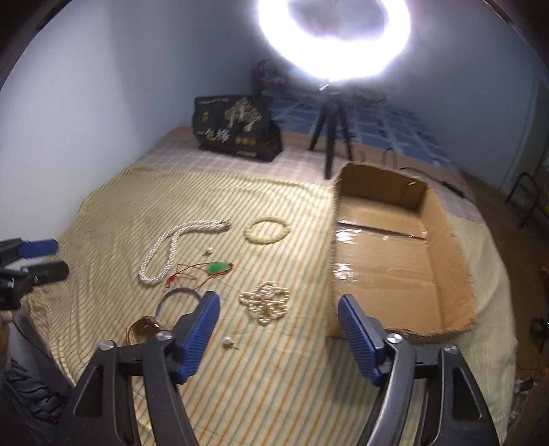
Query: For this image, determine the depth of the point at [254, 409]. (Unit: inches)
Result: 6.1 in.
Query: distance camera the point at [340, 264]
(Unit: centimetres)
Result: 25.9 cm.
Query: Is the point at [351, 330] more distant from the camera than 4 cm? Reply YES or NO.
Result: YES.
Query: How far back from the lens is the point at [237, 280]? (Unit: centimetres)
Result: 25.3 cm.
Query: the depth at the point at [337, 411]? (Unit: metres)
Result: 0.148 m.
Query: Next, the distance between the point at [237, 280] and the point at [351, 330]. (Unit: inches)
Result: 7.3 in.
